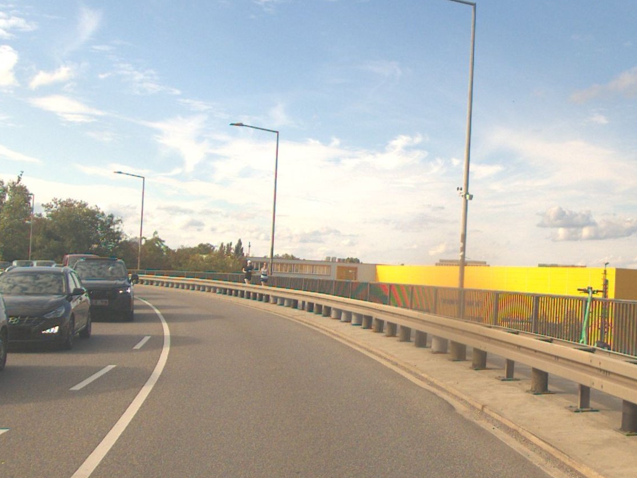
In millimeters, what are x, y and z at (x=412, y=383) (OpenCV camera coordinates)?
(1236, 1816, 12080)

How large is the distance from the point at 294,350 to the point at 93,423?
27.5 feet

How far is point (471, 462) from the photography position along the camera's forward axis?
721 cm

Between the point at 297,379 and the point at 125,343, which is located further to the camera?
the point at 125,343

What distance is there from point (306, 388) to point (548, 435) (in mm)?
4275

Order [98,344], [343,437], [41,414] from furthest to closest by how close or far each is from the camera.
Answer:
[98,344] → [41,414] → [343,437]

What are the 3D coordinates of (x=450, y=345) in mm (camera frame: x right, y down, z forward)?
(2425, 1873, 16819)

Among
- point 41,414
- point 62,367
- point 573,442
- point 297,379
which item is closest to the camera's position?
point 573,442

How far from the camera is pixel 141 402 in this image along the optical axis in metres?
10.5

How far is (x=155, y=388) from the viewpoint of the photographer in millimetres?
11457

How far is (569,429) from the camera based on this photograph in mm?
8246

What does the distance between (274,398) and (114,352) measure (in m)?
6.76

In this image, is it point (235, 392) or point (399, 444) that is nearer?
point (399, 444)

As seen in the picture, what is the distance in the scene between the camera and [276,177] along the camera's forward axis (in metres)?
50.3

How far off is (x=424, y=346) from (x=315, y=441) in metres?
9.20

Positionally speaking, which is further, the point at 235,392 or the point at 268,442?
the point at 235,392

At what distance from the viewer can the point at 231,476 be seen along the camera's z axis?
22.5ft

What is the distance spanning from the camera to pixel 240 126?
49.6 meters

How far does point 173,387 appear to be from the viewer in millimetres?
11700

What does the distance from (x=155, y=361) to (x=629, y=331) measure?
25.3ft

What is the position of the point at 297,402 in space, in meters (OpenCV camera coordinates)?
(-0.23, 1.77, 10.47)

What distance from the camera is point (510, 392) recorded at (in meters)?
10.6

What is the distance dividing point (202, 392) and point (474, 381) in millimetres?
3478
